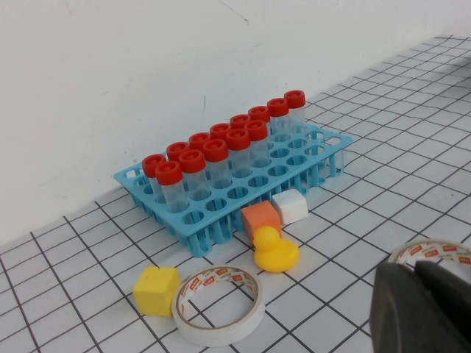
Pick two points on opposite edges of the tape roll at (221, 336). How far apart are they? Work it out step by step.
Physical size ~ 8.4 cm
Edge pixels: (173, 315), (262, 297)
Apparent size = sqrt((262 - 173)**2 + (315 - 297)**2) = 91 px
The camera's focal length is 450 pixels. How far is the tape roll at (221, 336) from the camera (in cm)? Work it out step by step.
Depth = focal length * physical size / apparent size = 450 * 8.4 / 91 = 41.5 cm
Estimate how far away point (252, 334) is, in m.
0.41
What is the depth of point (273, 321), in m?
0.42
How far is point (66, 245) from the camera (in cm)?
57.2
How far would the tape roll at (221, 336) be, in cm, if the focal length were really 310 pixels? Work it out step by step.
Depth = focal length * physical size / apparent size = 310 * 8.4 / 91 = 28.6 cm
